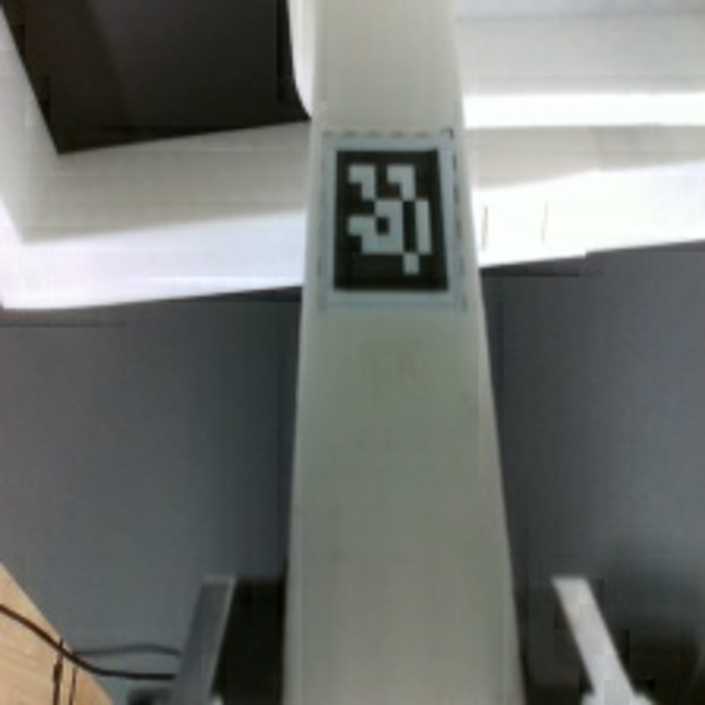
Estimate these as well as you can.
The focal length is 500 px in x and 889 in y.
Q: distance camera the point at (111, 417)
[cm]
A: Seen from the camera, the point at (111, 417) lies at a depth of 27.9 centimetres.
Q: What's the distance from my viewpoint to the point at (83, 328) in cm?
A: By my estimate, the point at (83, 328) is 24.8 centimetres from the camera.
Q: Checking: how far is the point at (168, 171) from my camera right now in cm?
A: From the lens, the point at (168, 171) is about 18.8 centimetres away.
Q: Is the point at (618, 410) at a shallower depth than the point at (564, 549)?
A: Yes.
